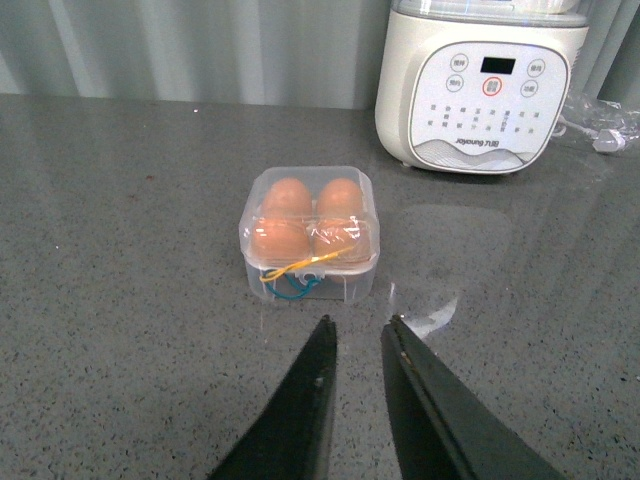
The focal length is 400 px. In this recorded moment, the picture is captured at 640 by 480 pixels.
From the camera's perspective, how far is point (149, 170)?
1.526 feet

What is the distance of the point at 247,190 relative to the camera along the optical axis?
435 mm

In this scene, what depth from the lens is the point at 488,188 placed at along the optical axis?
463 mm

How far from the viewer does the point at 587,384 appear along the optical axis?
24.7 cm

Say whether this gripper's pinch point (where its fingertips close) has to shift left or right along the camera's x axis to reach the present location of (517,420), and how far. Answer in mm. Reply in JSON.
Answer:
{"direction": "right", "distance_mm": 104}

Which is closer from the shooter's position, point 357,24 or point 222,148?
point 222,148

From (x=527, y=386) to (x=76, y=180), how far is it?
0.472 meters

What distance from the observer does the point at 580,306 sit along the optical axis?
0.305 meters

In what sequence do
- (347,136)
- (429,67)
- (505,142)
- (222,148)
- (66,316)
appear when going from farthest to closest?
(347,136)
(222,148)
(505,142)
(429,67)
(66,316)

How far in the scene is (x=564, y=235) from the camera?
388mm

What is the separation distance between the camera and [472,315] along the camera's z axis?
293 mm

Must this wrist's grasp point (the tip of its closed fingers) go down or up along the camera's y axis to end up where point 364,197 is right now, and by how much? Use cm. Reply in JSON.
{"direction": "up", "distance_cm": 5.7}

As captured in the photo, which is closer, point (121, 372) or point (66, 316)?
point (121, 372)

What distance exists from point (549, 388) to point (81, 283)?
335 mm

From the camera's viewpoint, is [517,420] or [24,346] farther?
[24,346]

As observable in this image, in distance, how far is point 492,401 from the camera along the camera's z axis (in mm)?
236

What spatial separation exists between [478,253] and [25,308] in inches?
14.23

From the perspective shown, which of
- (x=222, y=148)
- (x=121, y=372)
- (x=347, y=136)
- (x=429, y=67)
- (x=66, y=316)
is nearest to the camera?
(x=121, y=372)

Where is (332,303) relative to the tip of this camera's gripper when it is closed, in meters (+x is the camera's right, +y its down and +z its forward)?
(0.001, 0.021, 0.196)

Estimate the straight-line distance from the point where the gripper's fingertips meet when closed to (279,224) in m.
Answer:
0.179

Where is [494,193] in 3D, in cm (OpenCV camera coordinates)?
(19.9, -6.0, 45.2)

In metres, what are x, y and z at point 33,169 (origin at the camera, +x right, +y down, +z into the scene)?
(-0.333, -0.089, 0.459)

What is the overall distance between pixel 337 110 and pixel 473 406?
66.9cm

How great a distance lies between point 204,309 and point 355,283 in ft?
0.361

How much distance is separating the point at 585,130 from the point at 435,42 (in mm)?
331

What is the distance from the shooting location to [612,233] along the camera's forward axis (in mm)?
394

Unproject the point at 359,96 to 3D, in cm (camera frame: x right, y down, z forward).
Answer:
(6.8, -25.4, 67.7)
